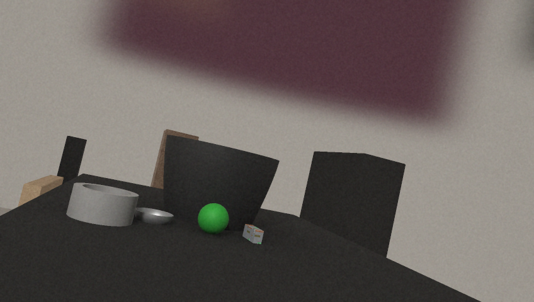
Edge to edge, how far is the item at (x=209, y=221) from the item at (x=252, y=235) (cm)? approx. 4.6 cm
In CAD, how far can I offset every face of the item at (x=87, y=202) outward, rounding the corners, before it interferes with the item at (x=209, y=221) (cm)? approx. 11.2 cm
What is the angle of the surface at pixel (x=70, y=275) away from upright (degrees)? approx. 90 deg
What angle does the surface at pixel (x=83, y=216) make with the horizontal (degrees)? approx. 90 deg
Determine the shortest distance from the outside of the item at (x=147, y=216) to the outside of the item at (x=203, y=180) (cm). approx. 4.3 cm
